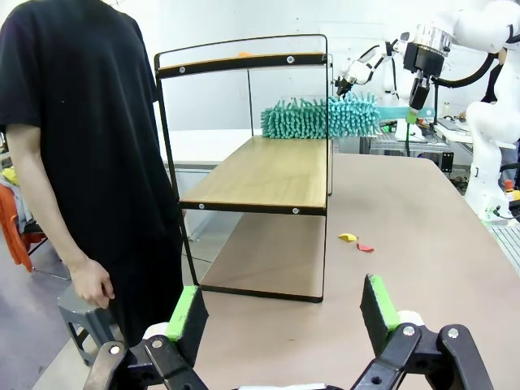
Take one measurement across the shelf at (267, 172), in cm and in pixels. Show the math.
True size: about 18.9 cm
Endpoints: (211, 171), (326, 174)
Size in pixels = sqrt((326 - 211)^2 + (174 - 171)^2) = 115 px
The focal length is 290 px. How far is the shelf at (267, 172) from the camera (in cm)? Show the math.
Depth = focal length * true size / size in pixels = 290 * 18.9 / 115 = 47.7 cm
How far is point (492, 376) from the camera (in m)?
0.248
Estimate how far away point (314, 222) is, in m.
0.644
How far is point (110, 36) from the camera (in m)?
0.495
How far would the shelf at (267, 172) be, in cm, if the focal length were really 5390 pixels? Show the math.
Depth = focal length * true size / size in pixels = 5390 * 18.9 / 115 = 885.8 cm
